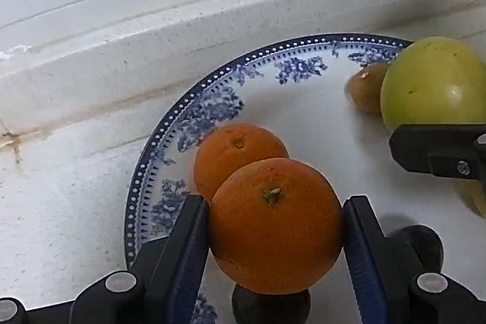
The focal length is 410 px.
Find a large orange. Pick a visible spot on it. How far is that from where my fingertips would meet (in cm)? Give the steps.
Where the fingertips would meet: at (274, 208), depth ≈ 13.1 cm
Large orange: at (274, 213), depth ≈ 10.2 cm
Forward = object depth - fingertip depth = 10.2 - 13.1 = -2.9 cm
Right of the fingertips ≈ 0.0 cm
Down from the fingertips ≈ -0.6 cm
Total distance = sqrt(forward^2 + right^2 + down^2) = sqrt((-2.9)^2 + 0.0^2 + (-0.6)^2) = 3.0 cm
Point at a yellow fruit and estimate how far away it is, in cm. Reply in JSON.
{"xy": [437, 81], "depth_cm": 14.4}
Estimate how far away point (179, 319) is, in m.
0.076
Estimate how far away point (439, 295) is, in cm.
7.1
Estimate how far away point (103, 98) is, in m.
0.212
